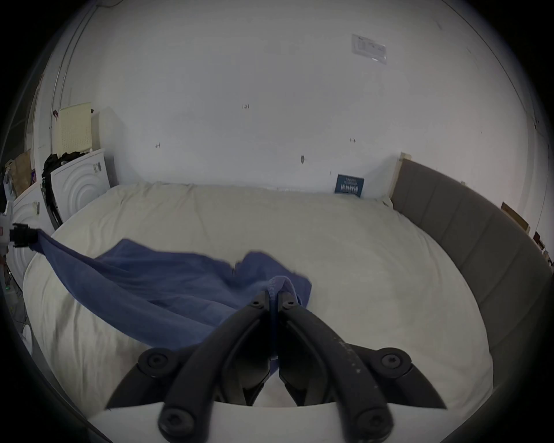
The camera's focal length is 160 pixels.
Input: What's the camera depth reading for the surface at 188,172, in meters? Format: JSON
Output: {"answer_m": 0.949}
Input: Is the surface at 314,236 at a shallower depth than the surface at 321,213? Format: JSON
Output: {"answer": true}
Input: I want to know how far the surface at 391,340 is from the camera. Measure in meters. Format: JSON
Output: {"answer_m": 0.218}
